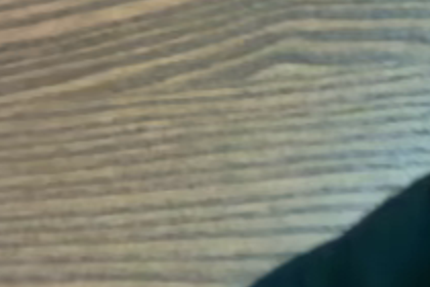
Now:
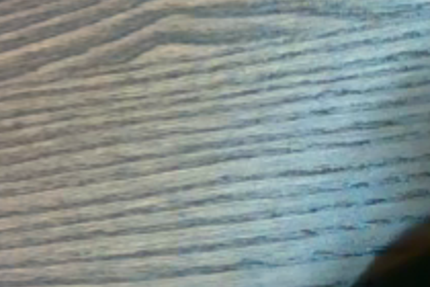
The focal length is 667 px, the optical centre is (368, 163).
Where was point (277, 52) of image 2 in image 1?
[385, 75]
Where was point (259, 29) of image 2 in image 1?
[370, 54]
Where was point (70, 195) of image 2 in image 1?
[179, 196]
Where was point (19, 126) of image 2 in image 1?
[141, 130]
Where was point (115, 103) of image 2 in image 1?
[230, 114]
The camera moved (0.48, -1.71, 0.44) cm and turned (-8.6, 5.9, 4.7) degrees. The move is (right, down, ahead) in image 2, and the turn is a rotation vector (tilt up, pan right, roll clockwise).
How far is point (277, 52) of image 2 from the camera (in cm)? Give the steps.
In image 1: (385, 75)
Lens distortion: small
With the camera's turn undone = (385, 75) rotated by (8.6, -5.9, -4.7) degrees = (304, -28)
Parallax in y = -28 − 52 = -80 px
Pixels from centre = -28 − 163 = -191 px
Depth = (focal length × move down − pixels from centre × move ahead) ÷ parallax = (667 × (-1.71) − (-191) × 0.44) ÷ (-80) = (-1140.57 − (-84.04)) ÷ (-80) = -1056.53 ÷ (-80) = 13.2 cm
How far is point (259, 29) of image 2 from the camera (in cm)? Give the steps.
In image 1: (370, 54)
Lens distortion: small
With the camera's turn undone = (370, 54) rotated by (8.6, -5.9, -4.7) degrees = (286, -50)
Parallax in y = -50 − 29 = -79 px
Pixels from centre = -50 − 163 = -213 px
Depth = (focal length × move down − pixels from centre × move ahead) ÷ parallax = (667 × (-1.71) − (-213) × 0.44) ÷ (-79) = (-1140.57 − (-93.72)) ÷ (-79) = -1046.85 ÷ (-79) = 13.3 cm
